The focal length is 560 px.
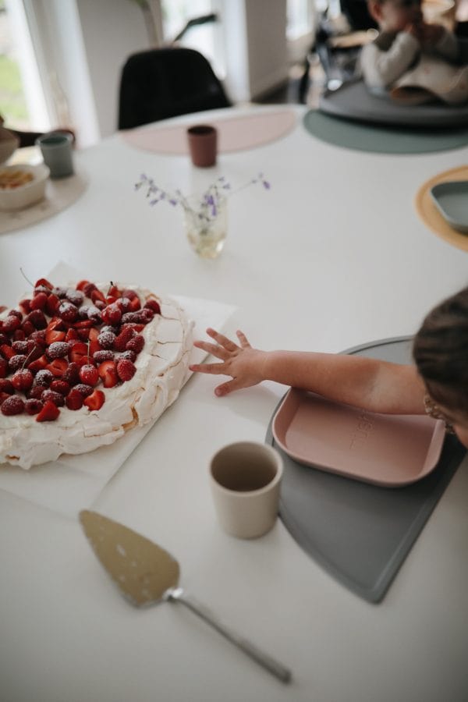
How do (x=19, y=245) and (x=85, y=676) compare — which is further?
(x=19, y=245)

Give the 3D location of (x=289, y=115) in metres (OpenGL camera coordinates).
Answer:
(0.21, 0.91, -2.15)

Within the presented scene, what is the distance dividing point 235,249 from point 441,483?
0.82 metres

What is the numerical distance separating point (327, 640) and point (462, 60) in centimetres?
212

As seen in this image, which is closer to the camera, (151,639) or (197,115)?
(151,639)

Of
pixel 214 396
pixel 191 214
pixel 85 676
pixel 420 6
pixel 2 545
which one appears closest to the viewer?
pixel 85 676

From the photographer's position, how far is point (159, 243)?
1473 mm

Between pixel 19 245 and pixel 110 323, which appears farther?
pixel 19 245

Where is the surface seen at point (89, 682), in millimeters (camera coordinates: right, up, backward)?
(-167, -381, -644)

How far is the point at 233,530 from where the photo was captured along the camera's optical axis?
0.77 meters

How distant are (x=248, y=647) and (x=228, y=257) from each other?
95 centimetres

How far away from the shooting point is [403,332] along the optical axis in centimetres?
111

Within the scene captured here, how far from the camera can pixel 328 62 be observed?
13.3ft

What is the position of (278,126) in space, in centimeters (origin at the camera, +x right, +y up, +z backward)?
(17, 83, -206)

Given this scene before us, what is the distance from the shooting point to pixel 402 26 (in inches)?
78.7

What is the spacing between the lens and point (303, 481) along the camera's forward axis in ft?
2.72

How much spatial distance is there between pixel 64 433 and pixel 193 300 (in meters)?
0.46

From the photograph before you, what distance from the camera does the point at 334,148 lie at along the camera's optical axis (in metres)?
1.89

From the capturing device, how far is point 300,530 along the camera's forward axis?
767 millimetres

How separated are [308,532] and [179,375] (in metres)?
0.37

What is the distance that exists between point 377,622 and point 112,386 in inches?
20.6

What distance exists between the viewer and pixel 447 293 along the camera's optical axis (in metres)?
1.22

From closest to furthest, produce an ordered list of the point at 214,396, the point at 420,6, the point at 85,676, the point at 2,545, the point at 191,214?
the point at 85,676
the point at 2,545
the point at 214,396
the point at 191,214
the point at 420,6
